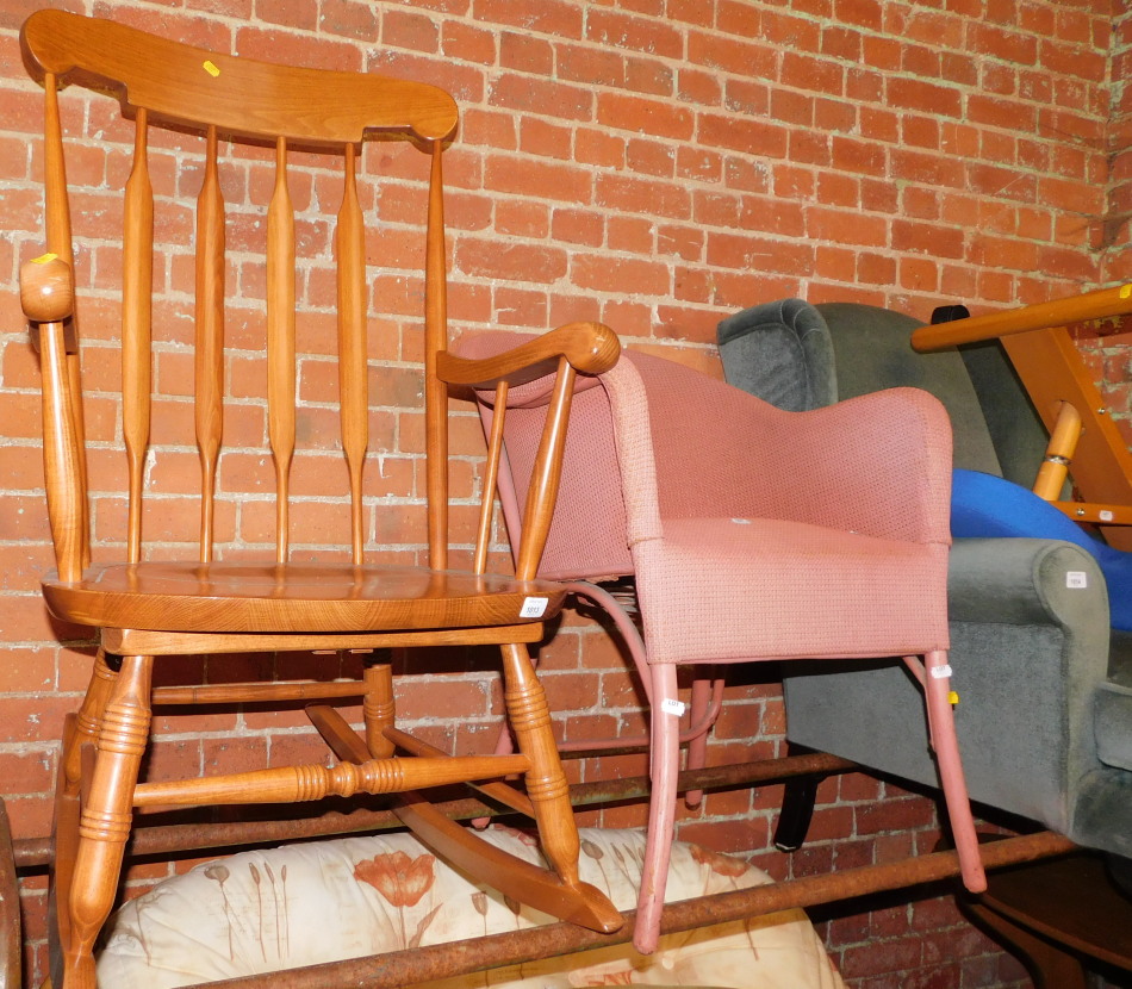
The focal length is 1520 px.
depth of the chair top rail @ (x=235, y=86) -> 85.3 inches.
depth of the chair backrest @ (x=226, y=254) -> 91.0 inches.
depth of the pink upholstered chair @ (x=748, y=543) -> 74.3 inches.
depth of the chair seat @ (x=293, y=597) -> 66.1 inches.
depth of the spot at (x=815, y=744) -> 97.6 inches.
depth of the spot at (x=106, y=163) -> 88.8 inches.
